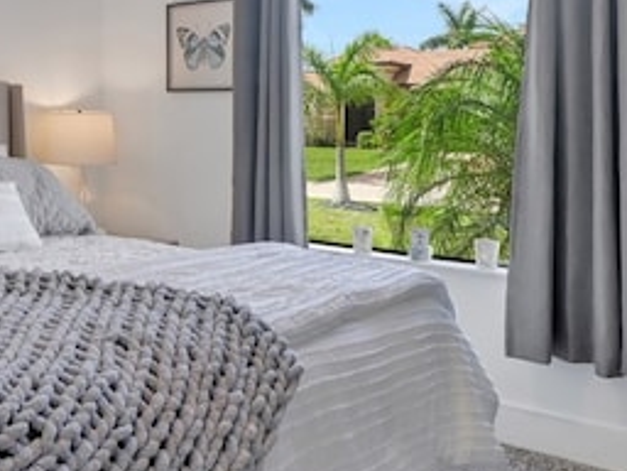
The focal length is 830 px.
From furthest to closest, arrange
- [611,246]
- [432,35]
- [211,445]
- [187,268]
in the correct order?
[432,35], [611,246], [187,268], [211,445]

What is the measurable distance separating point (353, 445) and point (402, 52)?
2.02 m

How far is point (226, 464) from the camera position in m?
1.36

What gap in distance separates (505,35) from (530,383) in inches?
48.5

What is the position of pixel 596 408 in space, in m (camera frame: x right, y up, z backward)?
(0.88, -0.54, -2.99)

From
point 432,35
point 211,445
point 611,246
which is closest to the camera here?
point 211,445

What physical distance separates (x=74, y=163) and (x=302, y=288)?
6.39 ft

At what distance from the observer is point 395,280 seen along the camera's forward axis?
210cm

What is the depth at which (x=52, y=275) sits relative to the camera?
1.75 m

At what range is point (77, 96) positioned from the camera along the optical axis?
3833 mm

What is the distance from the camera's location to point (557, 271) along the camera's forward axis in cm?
290

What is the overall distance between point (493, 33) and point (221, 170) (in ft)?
4.09

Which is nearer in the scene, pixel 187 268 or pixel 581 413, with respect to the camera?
pixel 187 268

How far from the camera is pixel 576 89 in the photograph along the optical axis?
2.77m

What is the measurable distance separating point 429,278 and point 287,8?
1.52 metres

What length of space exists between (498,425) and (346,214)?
0.99 metres

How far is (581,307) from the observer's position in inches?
113

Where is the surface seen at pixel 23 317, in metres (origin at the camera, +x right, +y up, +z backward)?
(-0.54, -0.16, -1.49)

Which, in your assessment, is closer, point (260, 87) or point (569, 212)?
point (569, 212)

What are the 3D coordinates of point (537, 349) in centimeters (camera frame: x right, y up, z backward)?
(68, -35, -289)

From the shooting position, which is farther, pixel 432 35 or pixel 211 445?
pixel 432 35

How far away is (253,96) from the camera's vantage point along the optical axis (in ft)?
11.1

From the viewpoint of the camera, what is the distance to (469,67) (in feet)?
10.7
